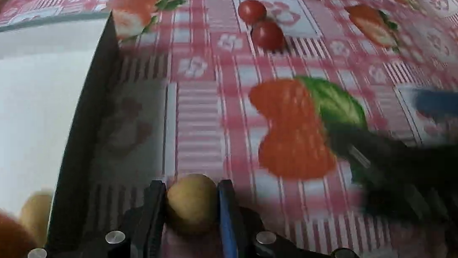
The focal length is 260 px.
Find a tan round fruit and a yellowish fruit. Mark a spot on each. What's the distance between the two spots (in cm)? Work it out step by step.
Tan round fruit: at (192, 197), depth: about 10.7 cm
Yellowish fruit: at (33, 216), depth: about 9.6 cm
Offset across the image: about 7.3 cm
Depth offset = 10.7 - 9.6 = 1.1 cm
Straight-line distance = sqrt(offset across the image^2 + depth offset^2) = sqrt(7.3^2 + 1.1^2) = 7.4 cm
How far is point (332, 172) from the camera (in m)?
0.134
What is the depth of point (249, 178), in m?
0.134
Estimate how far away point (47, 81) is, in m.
0.171
